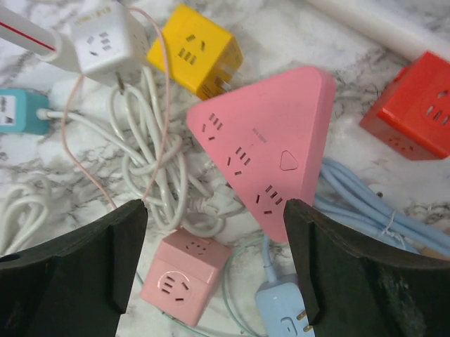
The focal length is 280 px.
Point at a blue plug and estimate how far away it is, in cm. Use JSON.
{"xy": [19, 104], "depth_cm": 30.6}
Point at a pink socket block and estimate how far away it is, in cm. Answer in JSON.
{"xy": [188, 263], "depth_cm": 23.8}
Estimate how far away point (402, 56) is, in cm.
25.4
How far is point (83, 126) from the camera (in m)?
0.325
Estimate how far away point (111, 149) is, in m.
0.318
